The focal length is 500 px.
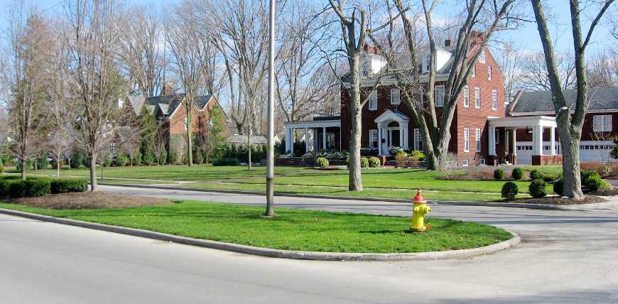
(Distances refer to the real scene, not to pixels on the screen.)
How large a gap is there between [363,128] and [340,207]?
1145 inches

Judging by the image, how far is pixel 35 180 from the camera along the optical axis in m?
18.9

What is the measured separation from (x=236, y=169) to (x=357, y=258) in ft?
110

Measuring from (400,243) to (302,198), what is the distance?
11302 millimetres

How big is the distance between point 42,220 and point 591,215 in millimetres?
15557

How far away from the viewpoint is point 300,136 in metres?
72.4

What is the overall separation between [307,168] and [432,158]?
1058 centimetres

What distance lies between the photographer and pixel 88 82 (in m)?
16.9

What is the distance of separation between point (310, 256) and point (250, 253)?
122 centimetres

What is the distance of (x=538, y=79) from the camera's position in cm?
5981

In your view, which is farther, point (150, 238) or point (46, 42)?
point (46, 42)

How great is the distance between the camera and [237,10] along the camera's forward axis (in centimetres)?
4666

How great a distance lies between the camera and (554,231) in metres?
11.6

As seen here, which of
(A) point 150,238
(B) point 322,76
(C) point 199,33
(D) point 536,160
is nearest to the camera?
(A) point 150,238

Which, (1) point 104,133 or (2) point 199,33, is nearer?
(1) point 104,133

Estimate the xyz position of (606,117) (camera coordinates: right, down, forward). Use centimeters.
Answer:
(2712, -314, 4538)

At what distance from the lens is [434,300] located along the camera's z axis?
6242 millimetres

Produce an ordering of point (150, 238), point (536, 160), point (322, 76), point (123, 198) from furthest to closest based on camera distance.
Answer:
1. point (322, 76)
2. point (536, 160)
3. point (123, 198)
4. point (150, 238)

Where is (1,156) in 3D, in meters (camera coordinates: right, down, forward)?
(-27.51, 0.41, 44.53)

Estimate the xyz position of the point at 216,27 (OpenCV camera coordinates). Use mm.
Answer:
(-8664, -11652, 46594)

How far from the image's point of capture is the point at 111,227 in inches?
470

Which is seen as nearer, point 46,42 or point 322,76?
point 46,42

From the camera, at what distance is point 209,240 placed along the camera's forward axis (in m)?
10.2
